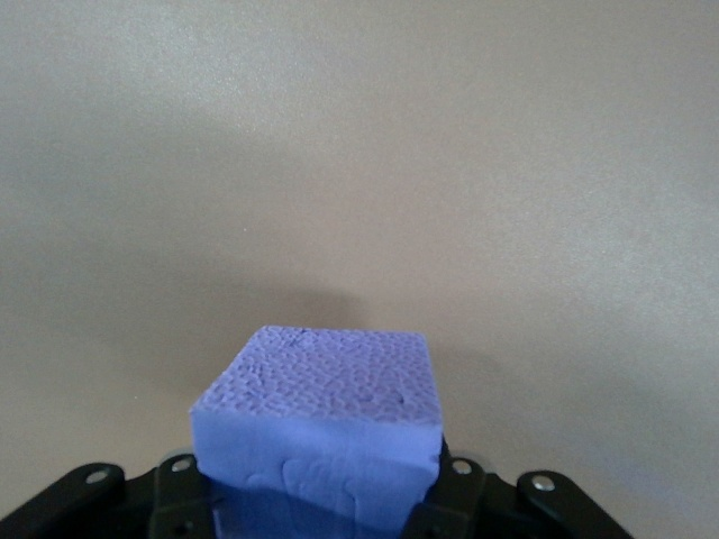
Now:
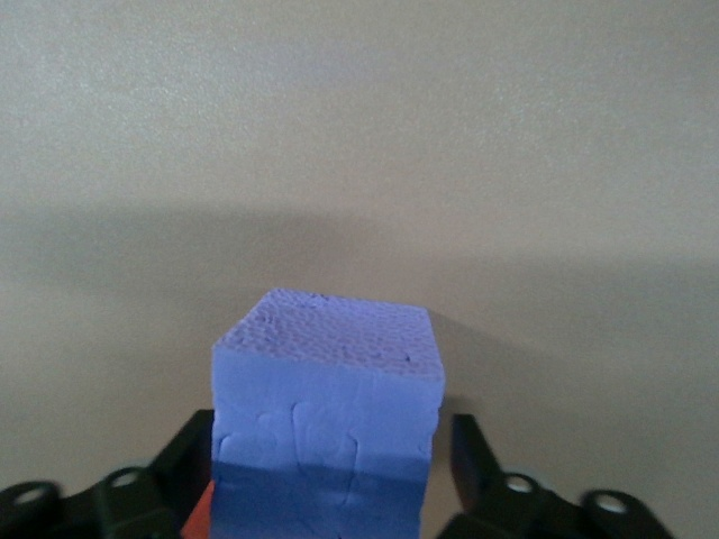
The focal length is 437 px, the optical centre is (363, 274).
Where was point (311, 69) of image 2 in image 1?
[689, 491]
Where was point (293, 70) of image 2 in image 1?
[677, 487]
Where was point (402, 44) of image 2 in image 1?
out of view
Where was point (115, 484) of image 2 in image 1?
on the gripper
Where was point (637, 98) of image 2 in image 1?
out of view
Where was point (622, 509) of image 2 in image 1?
on the gripper
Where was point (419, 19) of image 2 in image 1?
out of view
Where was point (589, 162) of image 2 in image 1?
out of view
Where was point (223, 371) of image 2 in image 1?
moved
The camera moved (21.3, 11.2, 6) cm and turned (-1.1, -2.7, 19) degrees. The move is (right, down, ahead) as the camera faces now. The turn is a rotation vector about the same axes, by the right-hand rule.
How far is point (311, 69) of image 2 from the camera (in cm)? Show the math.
In image 1: (689, 491)
Lens distortion: small
Corrected for the turn = (689, 491) rotated by (1.1, 2.7, -19) degrees = (774, 365)
Shift in x = 774 - 311 = 463 px
Pixels from centre = 774 - 363 = 411 px
Depth = (focal length * move right - pixels from centre * move ahead) / shift = (437 * 21.3 - 411 * 6) / 463 = (9308.1 - 2466) / 463 = 6842.1 / 463 = 14.8 cm
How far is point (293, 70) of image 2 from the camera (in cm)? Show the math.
In image 1: (677, 487)
Lens distortion: small
Corrected for the turn = (677, 487) rotated by (1.1, 2.7, -19) degrees = (760, 365)
Shift in x = 760 - 293 = 467 px
Pixels from centre = 760 - 363 = 397 px
Depth = (focal length * move right - pixels from centre * move ahead) / shift = (437 * 21.3 - 397 * 6) / 467 = (9308.1 - 2382) / 467 = 6926.1 / 467 = 14.8 cm
